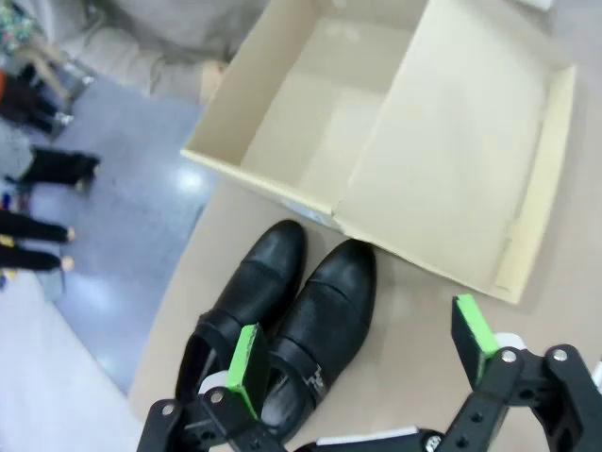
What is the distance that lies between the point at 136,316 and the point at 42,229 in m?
0.965

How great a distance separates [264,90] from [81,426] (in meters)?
2.475

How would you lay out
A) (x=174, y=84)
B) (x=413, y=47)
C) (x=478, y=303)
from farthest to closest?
(x=174, y=84) > (x=478, y=303) > (x=413, y=47)

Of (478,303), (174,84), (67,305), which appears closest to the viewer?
(478,303)

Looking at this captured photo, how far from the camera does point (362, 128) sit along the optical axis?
448 mm

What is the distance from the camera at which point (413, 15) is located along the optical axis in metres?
0.413

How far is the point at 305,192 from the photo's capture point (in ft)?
1.497

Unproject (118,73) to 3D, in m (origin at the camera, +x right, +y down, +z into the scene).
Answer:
(-0.325, -0.273, 0.508)

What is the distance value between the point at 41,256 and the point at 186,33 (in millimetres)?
2077

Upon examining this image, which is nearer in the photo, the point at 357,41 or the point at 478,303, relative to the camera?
the point at 478,303

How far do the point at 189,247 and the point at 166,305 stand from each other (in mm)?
101

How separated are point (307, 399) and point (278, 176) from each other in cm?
29.2

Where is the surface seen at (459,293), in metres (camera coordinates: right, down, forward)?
(0.187, 0.080, 0.369)

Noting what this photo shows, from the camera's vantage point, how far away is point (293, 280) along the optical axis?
413mm

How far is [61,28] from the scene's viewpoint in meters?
0.406

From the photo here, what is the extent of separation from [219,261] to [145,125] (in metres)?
1.869

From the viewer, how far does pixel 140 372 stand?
50.6 centimetres

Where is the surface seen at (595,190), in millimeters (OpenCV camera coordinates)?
(379, -48, 322)

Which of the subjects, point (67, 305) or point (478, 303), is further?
point (67, 305)

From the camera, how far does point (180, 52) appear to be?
0.594 metres

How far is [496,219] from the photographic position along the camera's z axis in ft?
1.138

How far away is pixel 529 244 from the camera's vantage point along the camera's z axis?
0.319 meters

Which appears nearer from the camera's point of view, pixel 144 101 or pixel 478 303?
pixel 478 303
